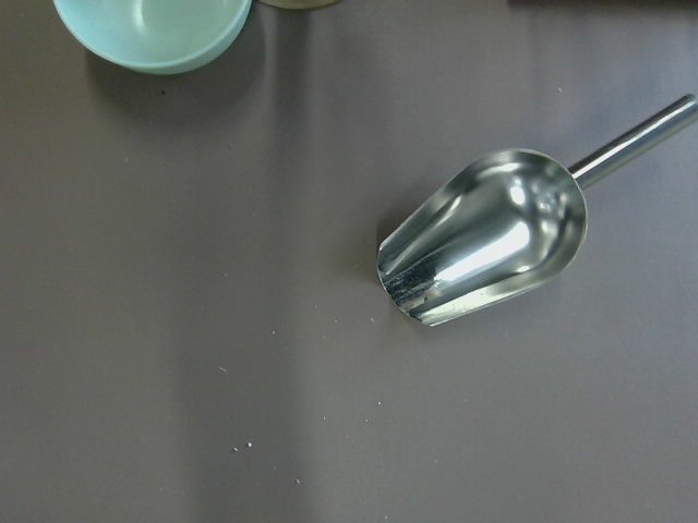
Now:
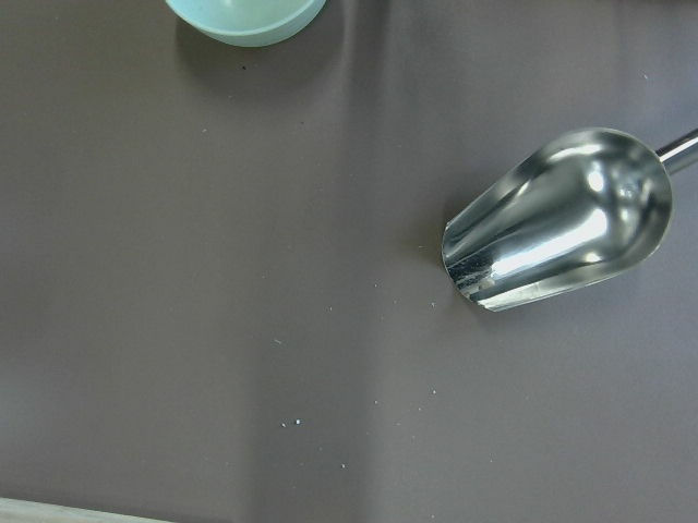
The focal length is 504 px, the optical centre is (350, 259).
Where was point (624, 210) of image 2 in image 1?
[544, 222]
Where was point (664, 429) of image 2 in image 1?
[588, 418]
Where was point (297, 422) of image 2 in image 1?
[249, 445]
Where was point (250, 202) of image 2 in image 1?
[183, 231]
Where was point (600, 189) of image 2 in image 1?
[522, 202]
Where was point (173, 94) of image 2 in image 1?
[91, 122]
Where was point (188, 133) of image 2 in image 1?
[110, 163]
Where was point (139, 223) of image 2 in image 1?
[67, 260]
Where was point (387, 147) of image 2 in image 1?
[318, 168]
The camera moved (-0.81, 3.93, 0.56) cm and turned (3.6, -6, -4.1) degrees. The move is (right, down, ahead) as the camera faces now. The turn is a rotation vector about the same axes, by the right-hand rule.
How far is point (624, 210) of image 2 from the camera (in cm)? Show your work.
Match in image 1: (544, 222)
Lens distortion: small
Without the rotation = (544, 222) rotated by (-3.6, 6, 4.1) degrees = (608, 269)
Shift in y = 269 − 210 = 59 px
Pixels from centre = 269 − 259 = 10 px
Depth = (focal length × move down − pixels from centre × move ahead) ÷ shift = (504 × 3.93 − 10 × 0.56) ÷ 59 = (1980.72 − 5.6) ÷ 59 = 1975.12 ÷ 59 = 33.5 cm
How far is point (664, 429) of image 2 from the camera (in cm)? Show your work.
Match in image 1: (588, 418)
Lens distortion: small
Without the rotation = (588, 418) rotated by (-3.6, 6, 4.1) degrees = (648, 484)
Shift in y = 484 − 429 = 55 px
Pixels from centre = 484 − 259 = 225 px
Depth = (focal length × move down − pixels from centre × move ahead) ÷ shift = (504 × 3.93 − 225 × 0.56) ÷ 55 = (1980.72 − 126) ÷ 55 = 1854.72 ÷ 55 = 33.7 cm
